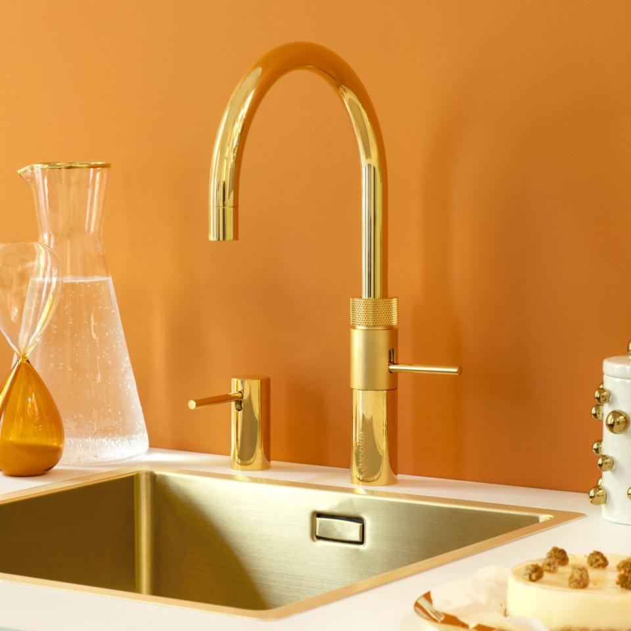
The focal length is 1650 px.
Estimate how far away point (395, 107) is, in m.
1.48
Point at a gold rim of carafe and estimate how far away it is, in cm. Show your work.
Location: (65, 165)
Endpoints: (18, 171), (110, 164)
Size in the image = √((110 − 18)² + (171 − 164)²) = 92 px
Real size ≈ 8.6 cm
Depth = focal length × real size / size in the image = 1650 × 8.6 / 92 = 154.2 cm
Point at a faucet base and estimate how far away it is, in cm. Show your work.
Location: (374, 437)
Endpoints: (373, 485), (374, 390)
Size in the image = √((374 − 373)² + (485 − 390)²) = 95 px
Real size ≈ 8.2 cm
Depth = focal length × real size / size in the image = 1650 × 8.2 / 95 = 142.4 cm
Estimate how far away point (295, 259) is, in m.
1.54
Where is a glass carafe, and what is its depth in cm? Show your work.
Location: (84, 320)
Endpoints: (63, 162), (105, 459)
Size in the image = √((105 − 63)² + (459 − 162)²) = 300 px
Real size ≈ 27.9 cm
Depth = focal length × real size / size in the image = 1650 × 27.9 / 300 = 153.4 cm
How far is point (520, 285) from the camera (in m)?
1.43
